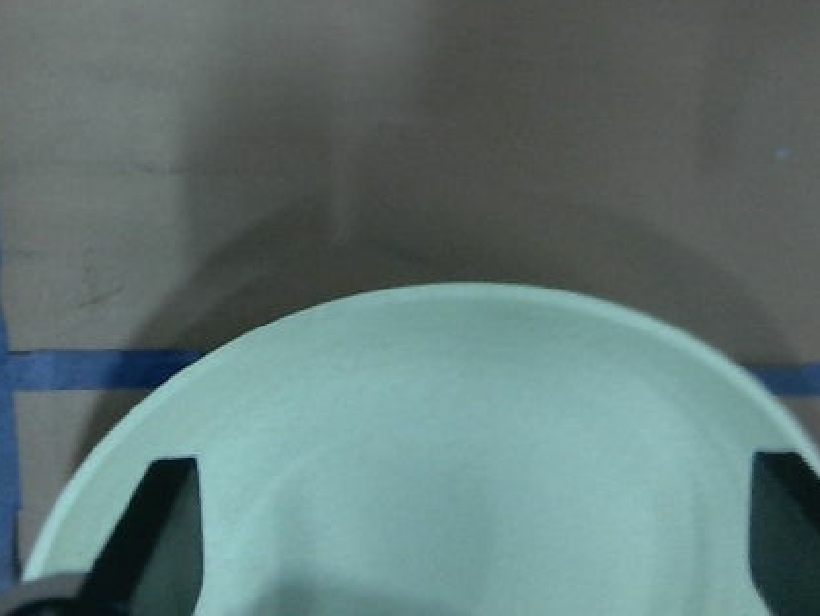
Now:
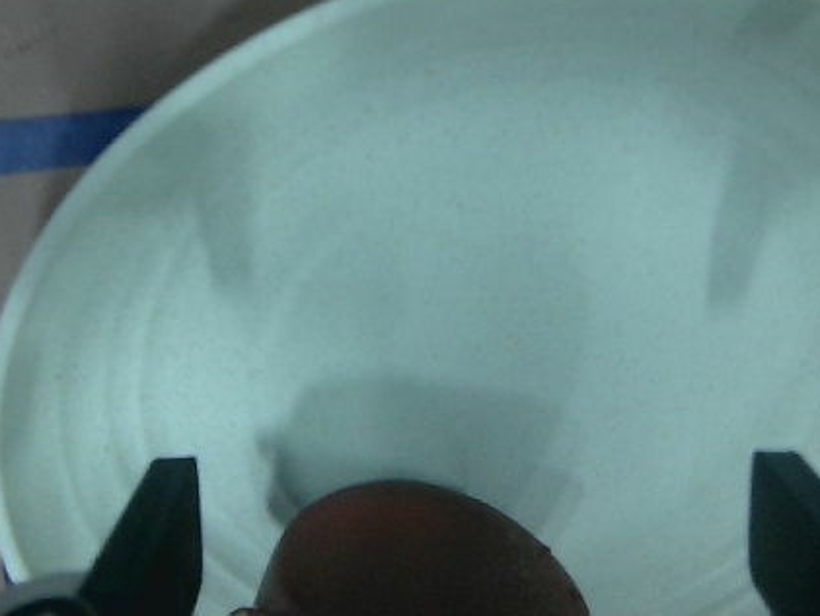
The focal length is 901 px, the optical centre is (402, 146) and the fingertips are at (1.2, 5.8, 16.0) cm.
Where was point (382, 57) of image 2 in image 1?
[350, 335]
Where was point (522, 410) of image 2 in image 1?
[437, 613]
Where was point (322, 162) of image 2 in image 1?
[298, 403]
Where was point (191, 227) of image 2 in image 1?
[196, 444]
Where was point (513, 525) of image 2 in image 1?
out of view
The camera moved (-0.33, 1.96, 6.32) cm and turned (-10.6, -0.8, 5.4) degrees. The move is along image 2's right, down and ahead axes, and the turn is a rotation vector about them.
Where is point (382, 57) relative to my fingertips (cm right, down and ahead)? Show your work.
Same point in image 1: (350, 335)
Lens distortion: small
With the camera's turn undone = (350, 335) rotated by (10.6, 0.8, -5.4) degrees = (373, 169)
Disparity in y = 169 − 57 = 112 px
Pixels from centre = 169 − 146 = 23 px
Depth = (focal length × move down − pixels from centre × move ahead) ÷ disparity = (901 × 1.96 − 23 × 6.32) ÷ 112 = (1765.96 − 145.36) ÷ 112 = 1620.6 ÷ 112 = 14.5 cm
Right of the camera = (x − centre x) × depth ÷ focal length = (382 − 402) × 14.5 ÷ 901 = -0.3 cm
Down from the camera = (y − centre y) × depth ÷ focal length = (57 − 146) × 14.5 ÷ 901 = -1.4 cm
From the fingertips = (right, down, depth) − fingertips = (-0.3, -1.4, 14.5) − (1.2, 5.8, 16.0) = (-1.5, -7.2, -1.5) cm
Between the fingers? no
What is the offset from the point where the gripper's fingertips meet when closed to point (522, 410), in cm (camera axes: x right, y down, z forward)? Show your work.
Same point in image 1: (437, 613)
Lens distortion: small
With the camera's turn undone = (437, 613) rotated by (10.6, 0.8, -5.4) degrees = (480, 413)
Disparity in x = 480 − 522 = -42 px
Pixels from centre = 480 − 402 = 78 px
Depth = (focal length × move right − pixels from centre × move ahead) ÷ disparity = (901 × (-0.33) − 78 × 6.32) ÷ (-42) = (-297.33 − 492.96) ÷ (-42) = -790.29 ÷ (-42) = 18.8 cm
Right of the camera = (x − centre x) × depth ÷ focal length = (522 − 402) × 18.8 ÷ 901 = 2.5 cm
Down from the camera = (y − centre y) × depth ÷ focal length = (410 − 146) × 18.8 ÷ 901 = 5.5 cm
From the fingertips = (right, down, depth) − fingertips = (2.5, 5.5, 18.8) − (1.2, 5.8, 16.0) = (1.3, -0.3, 2.8) cm
Between the fingers? no
